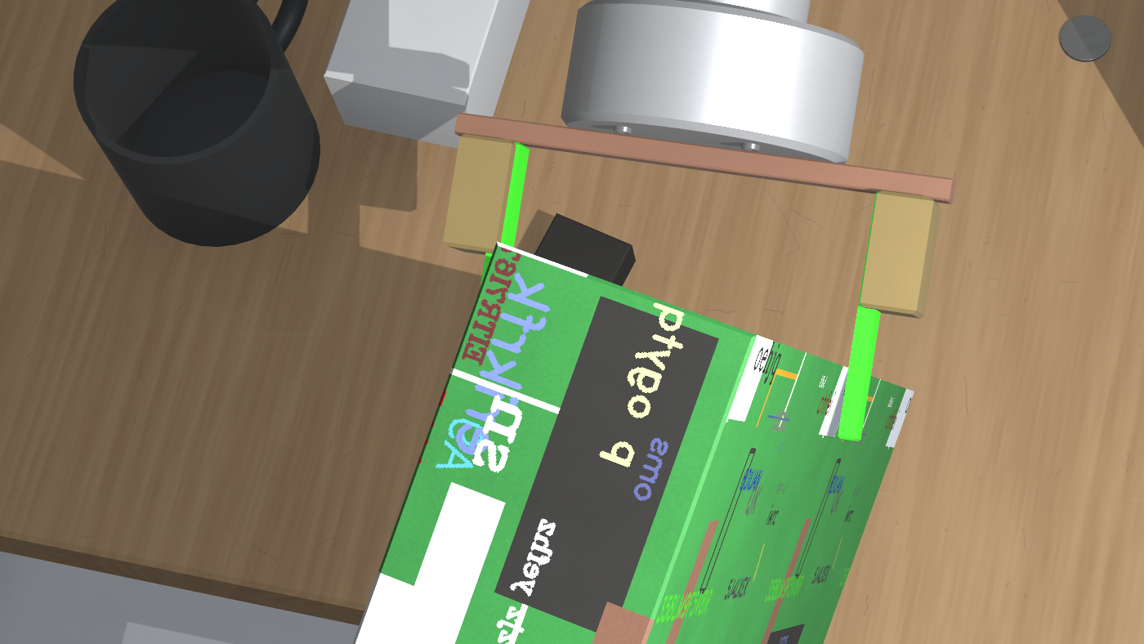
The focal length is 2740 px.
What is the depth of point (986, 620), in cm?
98.4
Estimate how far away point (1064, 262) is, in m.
1.031
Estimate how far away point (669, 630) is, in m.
0.596
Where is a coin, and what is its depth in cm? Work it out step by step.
Location: (1085, 38)
Edge pixels: (1060, 38), (1110, 38)
Span in pixels = 1110 - 1060 = 50 px
True span: about 1.9 cm
Depth = focal length * true span / span in pixels = 2740 * 1.9 / 50 = 104.1 cm
